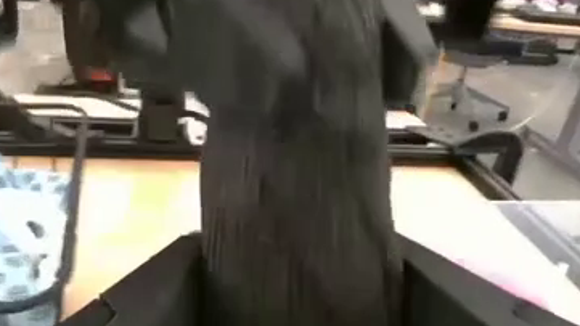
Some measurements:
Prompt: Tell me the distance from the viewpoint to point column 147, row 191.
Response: approx. 49.9 cm

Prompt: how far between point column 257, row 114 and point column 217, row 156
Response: approx. 1.1 cm

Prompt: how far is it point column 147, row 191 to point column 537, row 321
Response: approx. 46.2 cm

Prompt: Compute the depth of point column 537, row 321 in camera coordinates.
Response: approx. 7.0 cm

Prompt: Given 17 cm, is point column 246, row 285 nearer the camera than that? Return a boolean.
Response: true

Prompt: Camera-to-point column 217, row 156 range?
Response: approx. 8.8 cm

